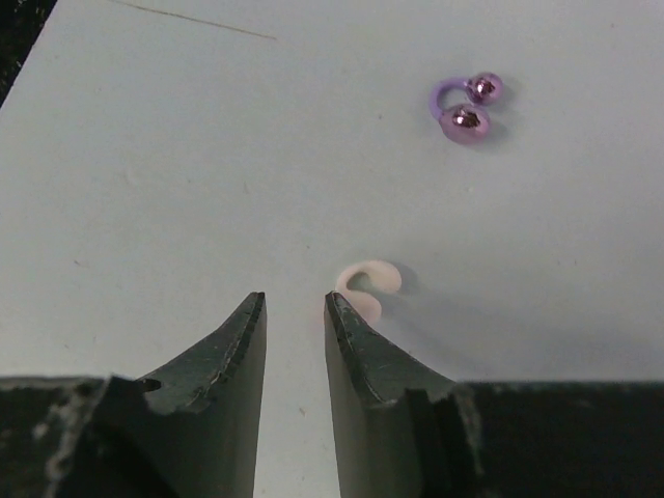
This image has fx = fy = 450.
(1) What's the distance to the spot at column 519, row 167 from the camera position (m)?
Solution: 0.195
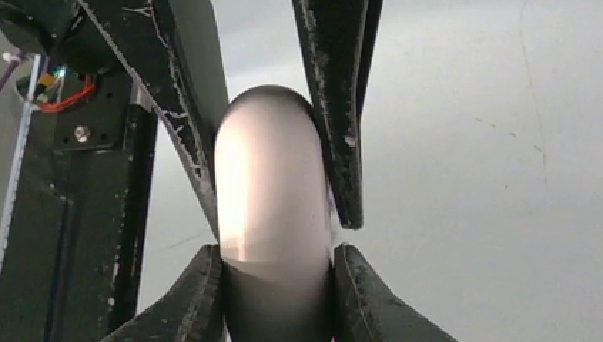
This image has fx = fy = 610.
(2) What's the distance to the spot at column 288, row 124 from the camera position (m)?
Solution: 0.133
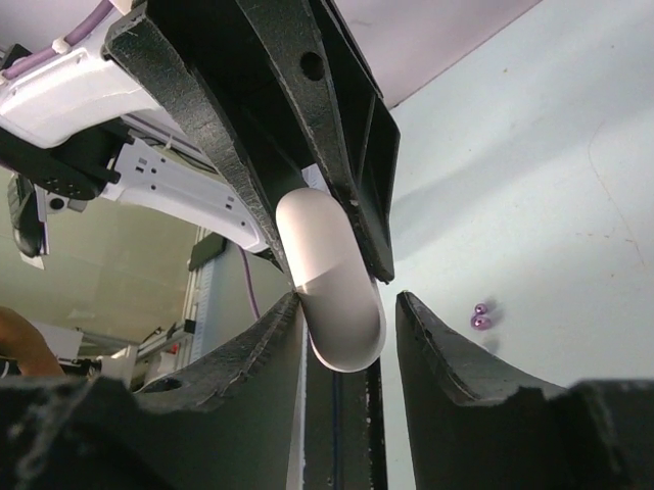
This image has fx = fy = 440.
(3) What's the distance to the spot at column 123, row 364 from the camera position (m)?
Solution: 1.139
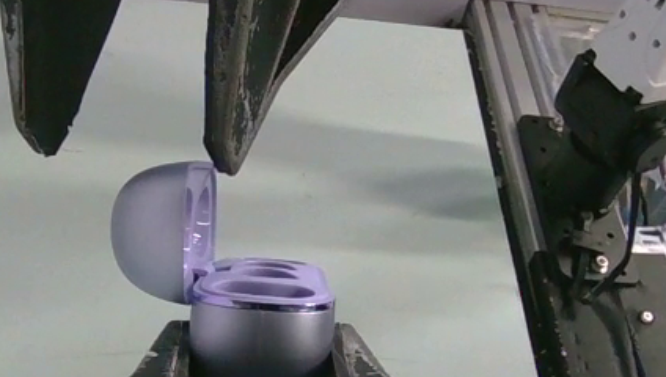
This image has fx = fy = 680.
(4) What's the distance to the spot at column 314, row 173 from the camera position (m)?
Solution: 0.618
